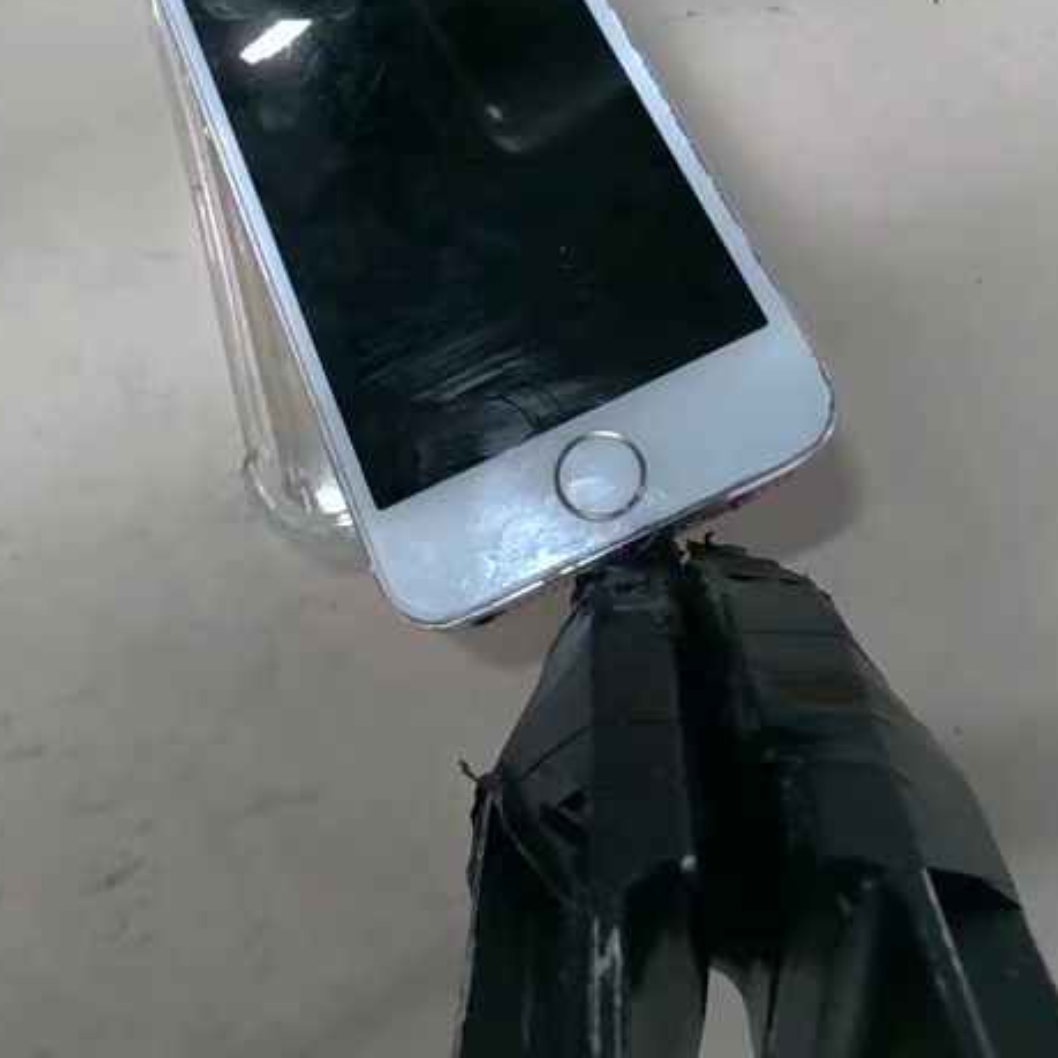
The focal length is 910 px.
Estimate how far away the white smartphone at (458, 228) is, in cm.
11.3
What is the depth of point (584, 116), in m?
0.11
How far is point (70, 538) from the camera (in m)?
0.12
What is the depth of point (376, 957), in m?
0.11
